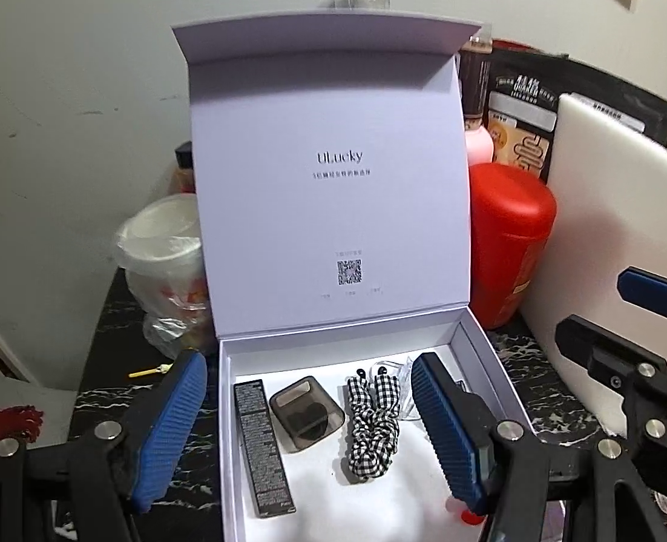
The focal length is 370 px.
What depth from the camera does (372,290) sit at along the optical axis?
0.303 meters

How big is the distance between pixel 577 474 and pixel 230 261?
0.260 meters

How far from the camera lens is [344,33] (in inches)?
9.01

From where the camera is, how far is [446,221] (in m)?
0.301

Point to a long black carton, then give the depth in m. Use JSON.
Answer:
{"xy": [262, 446], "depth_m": 0.257}

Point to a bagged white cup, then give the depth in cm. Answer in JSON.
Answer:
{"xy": [165, 261], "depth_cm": 26.3}

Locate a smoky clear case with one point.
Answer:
(307,412)

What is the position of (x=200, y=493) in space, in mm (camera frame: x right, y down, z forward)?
(-101, 178, 242)

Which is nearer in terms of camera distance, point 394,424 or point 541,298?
point 394,424

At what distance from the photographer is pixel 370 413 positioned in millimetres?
282

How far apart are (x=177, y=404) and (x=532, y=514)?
87 millimetres

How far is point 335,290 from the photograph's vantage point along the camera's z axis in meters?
0.297

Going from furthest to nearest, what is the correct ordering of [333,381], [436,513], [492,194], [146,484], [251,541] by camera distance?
1. [333,381]
2. [492,194]
3. [436,513]
4. [251,541]
5. [146,484]

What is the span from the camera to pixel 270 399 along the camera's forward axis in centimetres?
28.6

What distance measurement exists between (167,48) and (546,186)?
42.4 cm

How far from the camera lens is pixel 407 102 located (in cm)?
27.4

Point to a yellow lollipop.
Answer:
[158,369]

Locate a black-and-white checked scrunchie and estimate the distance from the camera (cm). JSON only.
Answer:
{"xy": [371, 427], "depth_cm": 27.3}

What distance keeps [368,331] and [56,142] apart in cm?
44.8

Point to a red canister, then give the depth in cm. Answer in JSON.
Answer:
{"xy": [510, 243], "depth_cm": 29.5}

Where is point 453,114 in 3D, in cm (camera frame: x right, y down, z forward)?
(10.3, -13.0, 28.2)

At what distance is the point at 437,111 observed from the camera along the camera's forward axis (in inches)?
11.00

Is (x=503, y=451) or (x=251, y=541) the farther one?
(x=251, y=541)
